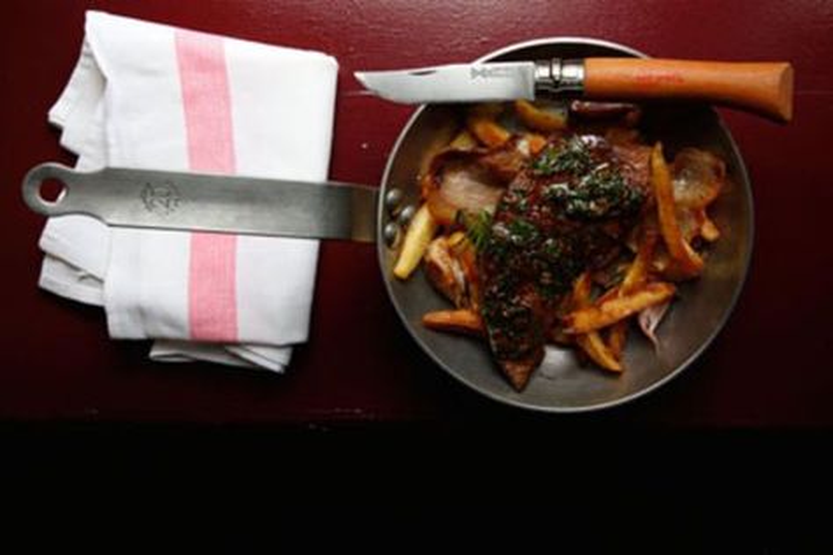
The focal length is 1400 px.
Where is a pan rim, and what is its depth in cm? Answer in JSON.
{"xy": [630, 396], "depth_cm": 83.1}
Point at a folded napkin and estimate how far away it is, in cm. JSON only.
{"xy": [192, 132], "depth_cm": 89.0}
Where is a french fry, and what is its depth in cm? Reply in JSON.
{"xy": [670, 222], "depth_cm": 84.0}
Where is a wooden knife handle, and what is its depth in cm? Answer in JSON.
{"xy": [695, 83], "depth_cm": 81.6}
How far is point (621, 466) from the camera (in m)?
1.16
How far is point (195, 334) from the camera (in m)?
0.88
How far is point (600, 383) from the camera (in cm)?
87.9
